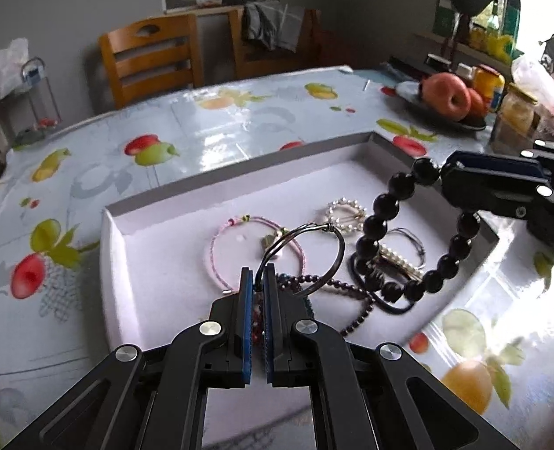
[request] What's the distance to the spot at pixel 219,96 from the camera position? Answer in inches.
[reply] It's about 17 in away.
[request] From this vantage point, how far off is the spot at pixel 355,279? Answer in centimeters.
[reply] I'd estimate 20 cm.
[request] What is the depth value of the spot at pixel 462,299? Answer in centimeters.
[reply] The spot at pixel 462,299 sits about 18 cm away.
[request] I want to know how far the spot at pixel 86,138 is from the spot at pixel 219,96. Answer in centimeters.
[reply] They're about 24 cm apart.
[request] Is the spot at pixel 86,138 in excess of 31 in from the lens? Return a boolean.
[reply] False
